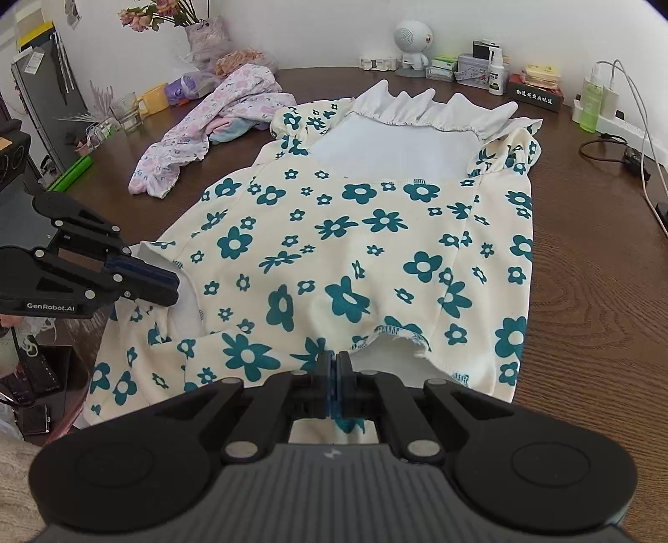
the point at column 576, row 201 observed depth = 24 centimetres
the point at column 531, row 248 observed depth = 21 centimetres
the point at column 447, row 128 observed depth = 34 centimetres
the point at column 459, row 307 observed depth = 19 centimetres
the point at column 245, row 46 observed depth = 77 centimetres
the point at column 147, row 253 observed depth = 26 centimetres
